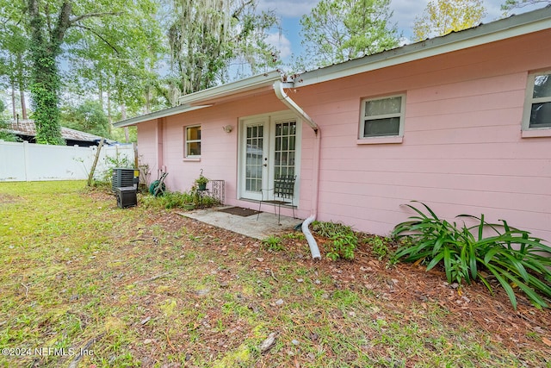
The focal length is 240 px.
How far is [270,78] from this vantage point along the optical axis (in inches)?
129

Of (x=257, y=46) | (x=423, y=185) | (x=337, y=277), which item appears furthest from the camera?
(x=257, y=46)

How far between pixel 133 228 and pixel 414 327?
409 cm

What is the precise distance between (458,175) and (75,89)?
19.4m

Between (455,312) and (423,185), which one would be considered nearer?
(455,312)

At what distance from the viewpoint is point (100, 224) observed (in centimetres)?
411

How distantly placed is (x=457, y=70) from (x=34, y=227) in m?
6.54

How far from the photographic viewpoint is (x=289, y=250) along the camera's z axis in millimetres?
3080

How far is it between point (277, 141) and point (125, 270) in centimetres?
344

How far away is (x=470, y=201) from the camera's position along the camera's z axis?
9.62 ft

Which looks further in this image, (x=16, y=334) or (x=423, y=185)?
(x=423, y=185)

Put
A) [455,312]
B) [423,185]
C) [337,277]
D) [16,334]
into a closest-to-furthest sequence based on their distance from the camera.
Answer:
[16,334] → [455,312] → [337,277] → [423,185]

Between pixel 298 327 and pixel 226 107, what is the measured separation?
16.5ft

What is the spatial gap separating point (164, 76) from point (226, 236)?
11.1 m

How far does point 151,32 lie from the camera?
12383 millimetres

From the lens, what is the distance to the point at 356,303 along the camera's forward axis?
2.03 m

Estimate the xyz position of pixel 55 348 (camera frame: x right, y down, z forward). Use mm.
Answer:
(-1401, 1047, 1498)

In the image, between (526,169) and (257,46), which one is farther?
(257,46)

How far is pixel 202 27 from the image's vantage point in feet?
31.1

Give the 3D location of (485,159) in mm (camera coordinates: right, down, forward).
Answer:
(2503, -298, 2809)

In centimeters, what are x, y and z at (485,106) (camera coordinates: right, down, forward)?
(249, -91, 278)

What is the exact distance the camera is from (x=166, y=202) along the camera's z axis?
5.58 m

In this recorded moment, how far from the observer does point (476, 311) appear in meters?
1.94
